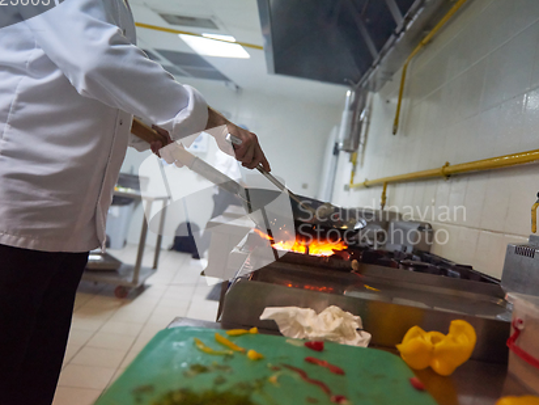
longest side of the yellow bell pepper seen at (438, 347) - 3.9 in.
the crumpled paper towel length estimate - 6.4 in.
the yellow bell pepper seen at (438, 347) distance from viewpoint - 23.0 in.
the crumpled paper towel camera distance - 25.3 in.
